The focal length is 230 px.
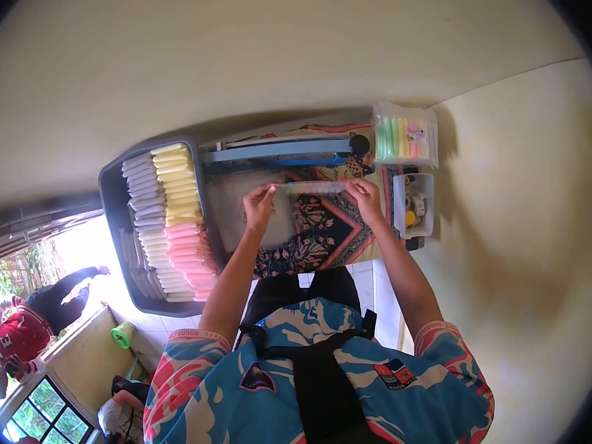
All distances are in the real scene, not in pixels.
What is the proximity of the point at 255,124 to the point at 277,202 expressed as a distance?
248mm

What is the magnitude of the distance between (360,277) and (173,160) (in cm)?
137.6

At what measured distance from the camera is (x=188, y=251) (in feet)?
1.716

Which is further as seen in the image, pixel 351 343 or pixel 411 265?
pixel 411 265

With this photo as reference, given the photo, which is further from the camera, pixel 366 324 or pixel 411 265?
pixel 366 324

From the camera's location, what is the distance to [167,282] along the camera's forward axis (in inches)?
23.72

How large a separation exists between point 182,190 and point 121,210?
0.220 meters

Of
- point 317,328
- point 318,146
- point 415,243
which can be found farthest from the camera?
point 415,243

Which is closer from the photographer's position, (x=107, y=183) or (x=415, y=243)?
(x=107, y=183)

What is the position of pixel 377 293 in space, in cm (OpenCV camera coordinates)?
(60.1, 51.9, 152.6)

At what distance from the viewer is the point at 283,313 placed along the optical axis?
0.470m

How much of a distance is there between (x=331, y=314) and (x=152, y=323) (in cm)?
177.4

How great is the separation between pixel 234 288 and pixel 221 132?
17.66 inches

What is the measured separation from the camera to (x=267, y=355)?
0.310 metres

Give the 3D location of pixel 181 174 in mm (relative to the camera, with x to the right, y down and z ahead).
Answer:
(-292, -122, 520)

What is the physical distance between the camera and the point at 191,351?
27.6 cm

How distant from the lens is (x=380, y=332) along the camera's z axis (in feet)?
4.931

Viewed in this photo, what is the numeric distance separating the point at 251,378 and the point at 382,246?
0.400 meters

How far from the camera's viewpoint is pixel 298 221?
702 millimetres

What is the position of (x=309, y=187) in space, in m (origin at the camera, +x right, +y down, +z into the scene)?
(0.036, -0.088, 0.580)

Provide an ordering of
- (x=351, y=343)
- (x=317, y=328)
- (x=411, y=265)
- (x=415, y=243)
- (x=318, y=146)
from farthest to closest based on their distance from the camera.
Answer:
(x=415, y=243) → (x=318, y=146) → (x=411, y=265) → (x=317, y=328) → (x=351, y=343)

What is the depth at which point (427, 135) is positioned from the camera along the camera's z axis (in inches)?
20.54

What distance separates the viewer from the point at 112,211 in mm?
521
